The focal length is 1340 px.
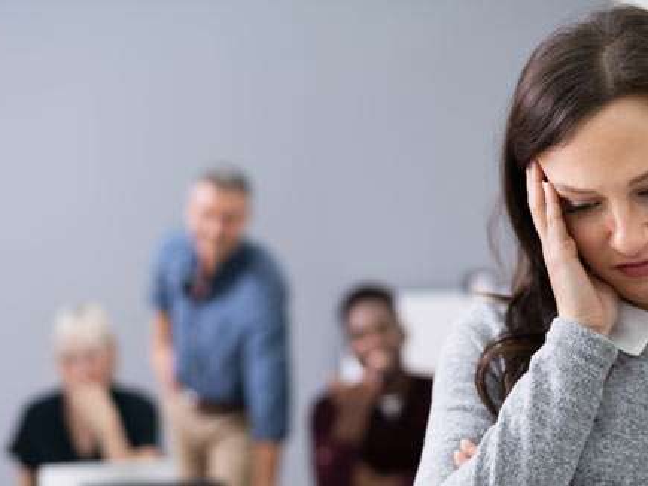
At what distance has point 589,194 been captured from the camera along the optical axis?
1.14 metres

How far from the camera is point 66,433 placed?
174 inches

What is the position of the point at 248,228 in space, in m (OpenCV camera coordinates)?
(-0.26, -0.05, 4.65)

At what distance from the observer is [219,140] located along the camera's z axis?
4638mm

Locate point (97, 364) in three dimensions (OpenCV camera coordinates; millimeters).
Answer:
(-766, 410, 4515)

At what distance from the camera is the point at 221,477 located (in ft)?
14.6

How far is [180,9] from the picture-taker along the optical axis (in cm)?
456

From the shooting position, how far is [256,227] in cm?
467

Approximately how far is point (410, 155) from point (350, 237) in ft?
1.21

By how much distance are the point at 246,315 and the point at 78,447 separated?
2.31 feet

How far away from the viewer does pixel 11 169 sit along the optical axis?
442 cm

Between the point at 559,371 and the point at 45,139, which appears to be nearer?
the point at 559,371

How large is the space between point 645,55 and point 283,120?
357 centimetres

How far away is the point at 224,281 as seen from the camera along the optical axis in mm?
4467

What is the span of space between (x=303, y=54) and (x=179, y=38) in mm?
436

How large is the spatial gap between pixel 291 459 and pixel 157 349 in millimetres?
627

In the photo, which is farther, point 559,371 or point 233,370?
point 233,370

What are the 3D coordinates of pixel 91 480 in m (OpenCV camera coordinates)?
(-0.76, 0.78, 4.36)

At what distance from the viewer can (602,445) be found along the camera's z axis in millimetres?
1161

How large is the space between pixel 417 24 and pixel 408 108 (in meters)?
0.30

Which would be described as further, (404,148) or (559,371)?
(404,148)
